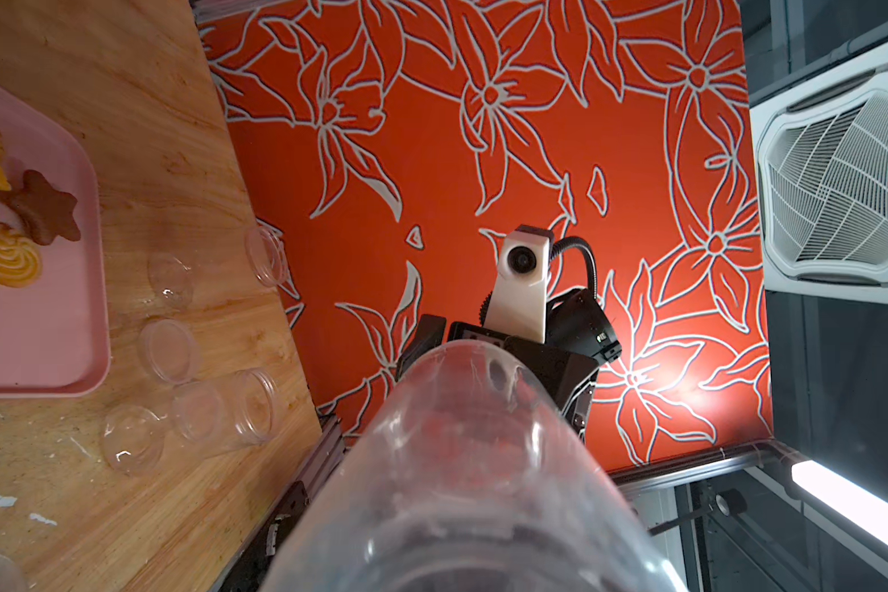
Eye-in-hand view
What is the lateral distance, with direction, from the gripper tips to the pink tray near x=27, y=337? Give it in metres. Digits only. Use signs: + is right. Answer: -0.316
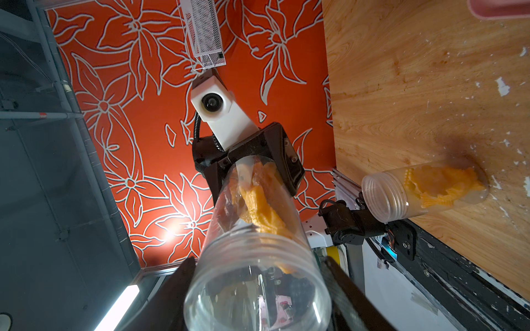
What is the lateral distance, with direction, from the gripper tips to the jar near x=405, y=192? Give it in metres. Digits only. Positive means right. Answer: 0.189
